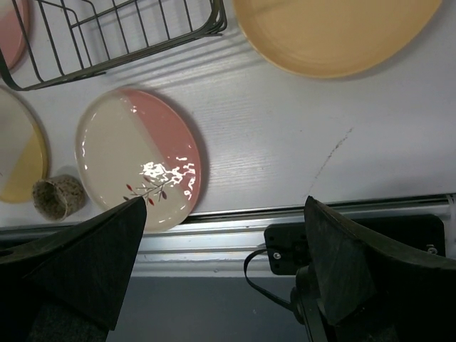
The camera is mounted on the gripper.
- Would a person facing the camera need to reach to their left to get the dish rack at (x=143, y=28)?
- no
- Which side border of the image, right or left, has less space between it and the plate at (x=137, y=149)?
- left
